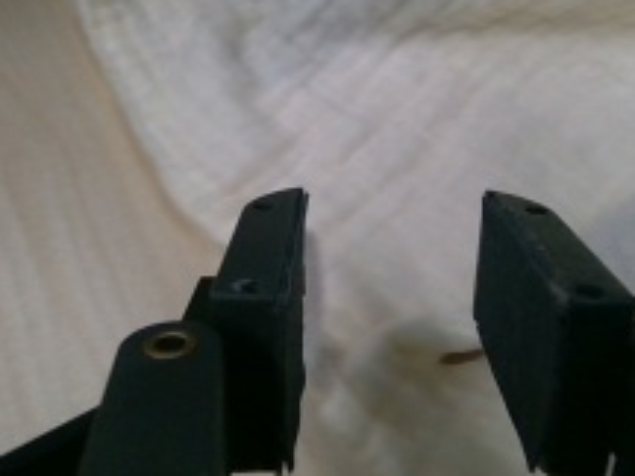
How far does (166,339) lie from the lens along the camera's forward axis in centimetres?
7.1

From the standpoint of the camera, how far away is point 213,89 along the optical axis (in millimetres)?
184

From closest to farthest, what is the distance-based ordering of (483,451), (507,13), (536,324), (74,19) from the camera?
(536,324)
(483,451)
(507,13)
(74,19)

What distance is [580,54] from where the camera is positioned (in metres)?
0.172

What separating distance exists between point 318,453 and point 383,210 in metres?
0.059

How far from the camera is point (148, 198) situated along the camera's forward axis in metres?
0.171

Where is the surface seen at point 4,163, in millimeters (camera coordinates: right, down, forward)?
(-90, -22, 184)

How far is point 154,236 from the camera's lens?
166 millimetres

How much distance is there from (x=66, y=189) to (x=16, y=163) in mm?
20

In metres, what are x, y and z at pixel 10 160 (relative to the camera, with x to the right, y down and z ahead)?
(-0.088, -0.023, 0.184)

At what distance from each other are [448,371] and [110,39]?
0.471 feet

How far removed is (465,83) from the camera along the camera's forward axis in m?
0.173

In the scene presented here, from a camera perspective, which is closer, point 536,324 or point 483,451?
point 536,324

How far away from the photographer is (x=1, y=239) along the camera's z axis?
0.566 ft

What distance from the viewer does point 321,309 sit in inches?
5.94

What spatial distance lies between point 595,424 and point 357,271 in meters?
0.090

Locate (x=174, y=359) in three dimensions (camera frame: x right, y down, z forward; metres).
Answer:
(-0.015, 0.013, 0.068)

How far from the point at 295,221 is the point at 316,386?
0.062 meters

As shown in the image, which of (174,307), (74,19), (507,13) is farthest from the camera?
(74,19)

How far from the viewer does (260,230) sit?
8.9cm

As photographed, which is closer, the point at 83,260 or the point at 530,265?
the point at 530,265

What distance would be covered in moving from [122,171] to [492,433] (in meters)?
0.115
